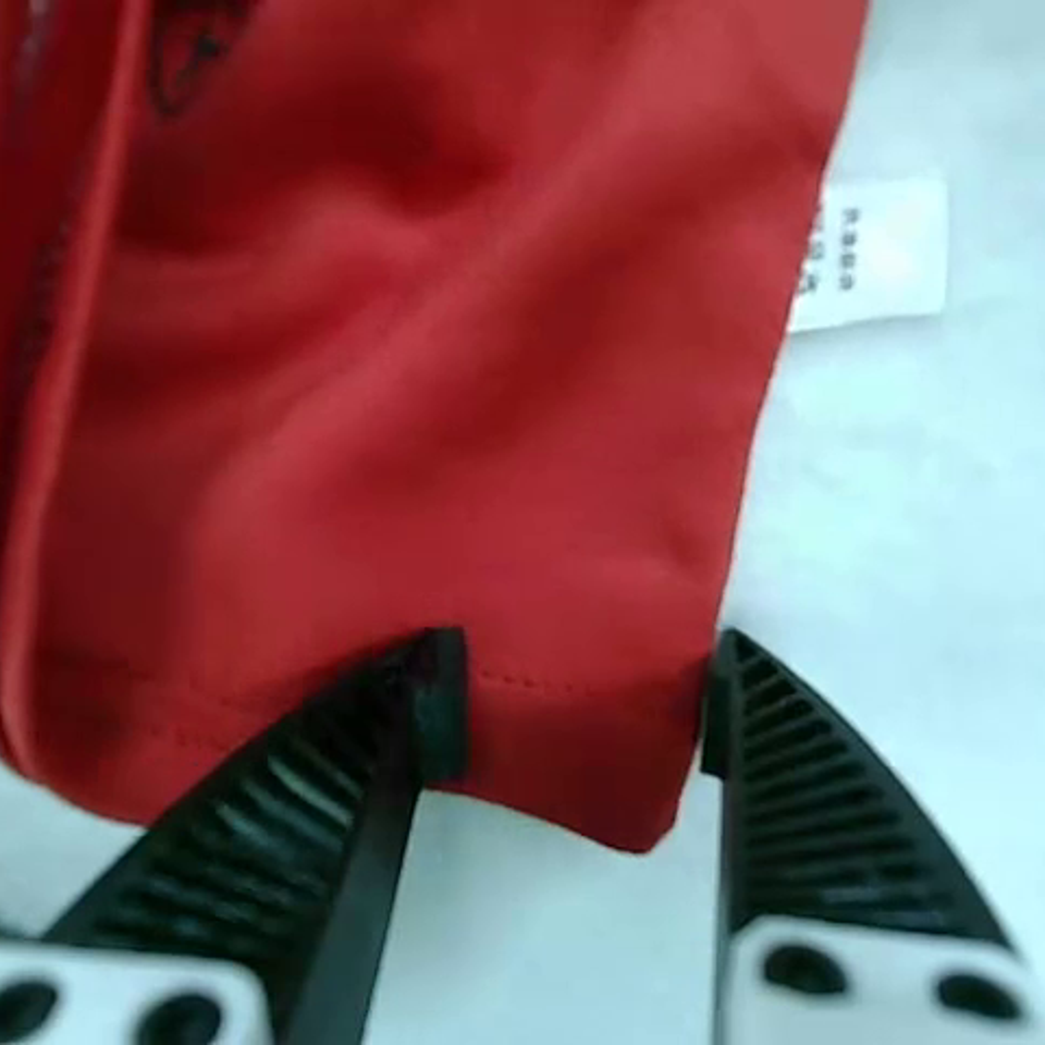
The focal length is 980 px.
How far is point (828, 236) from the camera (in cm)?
10.3
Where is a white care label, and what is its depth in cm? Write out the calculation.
Pixel: (869, 257)
Endpoints: (806, 255), (948, 255)
Size in the image = 948 - 806 = 142 px
Real size ≈ 1.4 cm
Depth = focal length * real size / size in the image = 980 * 1.4 / 142 = 9.7 cm
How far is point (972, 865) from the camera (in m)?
0.130
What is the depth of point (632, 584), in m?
0.117
